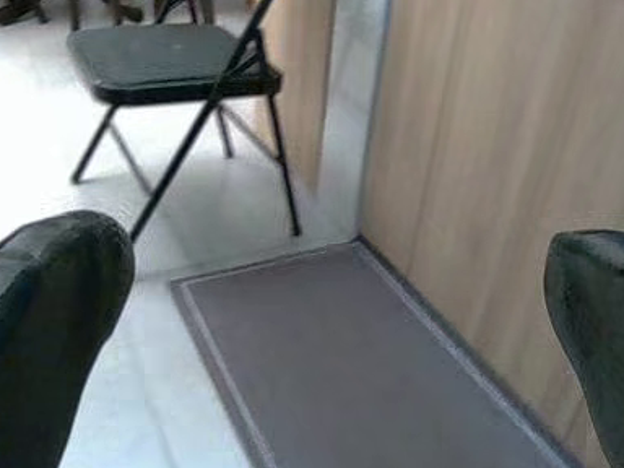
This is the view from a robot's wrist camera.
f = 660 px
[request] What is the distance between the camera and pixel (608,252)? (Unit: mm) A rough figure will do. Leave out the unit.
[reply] 92
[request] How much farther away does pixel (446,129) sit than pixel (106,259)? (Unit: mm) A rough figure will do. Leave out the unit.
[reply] 1131
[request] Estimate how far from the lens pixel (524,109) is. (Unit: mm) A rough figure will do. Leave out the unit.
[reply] 1046
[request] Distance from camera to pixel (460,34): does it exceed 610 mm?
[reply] yes
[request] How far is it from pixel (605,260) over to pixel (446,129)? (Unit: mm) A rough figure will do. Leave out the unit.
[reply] 1172
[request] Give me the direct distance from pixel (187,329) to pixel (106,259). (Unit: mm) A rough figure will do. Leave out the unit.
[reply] 1169
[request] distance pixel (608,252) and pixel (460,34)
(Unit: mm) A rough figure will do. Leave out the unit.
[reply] 1126
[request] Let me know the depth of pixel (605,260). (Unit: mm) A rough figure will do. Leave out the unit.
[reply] 91
